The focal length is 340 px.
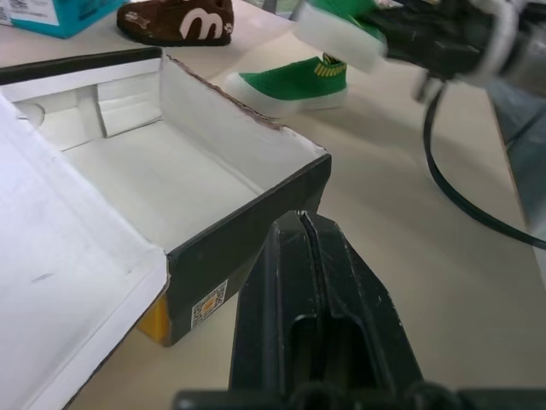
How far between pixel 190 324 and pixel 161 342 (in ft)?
0.051

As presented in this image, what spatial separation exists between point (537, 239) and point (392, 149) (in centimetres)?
15.0

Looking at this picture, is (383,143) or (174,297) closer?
(174,297)

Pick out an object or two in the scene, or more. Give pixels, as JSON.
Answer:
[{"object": "box", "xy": [248, 201]}]

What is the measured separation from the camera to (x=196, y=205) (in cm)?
23.2

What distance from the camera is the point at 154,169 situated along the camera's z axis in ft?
0.817

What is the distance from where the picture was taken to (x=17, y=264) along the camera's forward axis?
0.416ft

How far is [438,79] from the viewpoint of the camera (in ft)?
0.986

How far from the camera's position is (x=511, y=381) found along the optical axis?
0.193 m

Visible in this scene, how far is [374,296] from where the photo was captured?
0.063 metres

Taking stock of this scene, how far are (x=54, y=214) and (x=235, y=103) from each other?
0.139 meters

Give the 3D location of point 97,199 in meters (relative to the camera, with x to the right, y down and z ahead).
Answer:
(-0.071, -0.003, 0.138)

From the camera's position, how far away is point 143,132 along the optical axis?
0.914ft

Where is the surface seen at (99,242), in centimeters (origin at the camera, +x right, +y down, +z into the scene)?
(-6.7, 1.4, 13.0)

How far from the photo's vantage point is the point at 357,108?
40.4 centimetres

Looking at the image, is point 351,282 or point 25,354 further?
point 25,354

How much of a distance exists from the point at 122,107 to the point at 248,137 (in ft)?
0.353
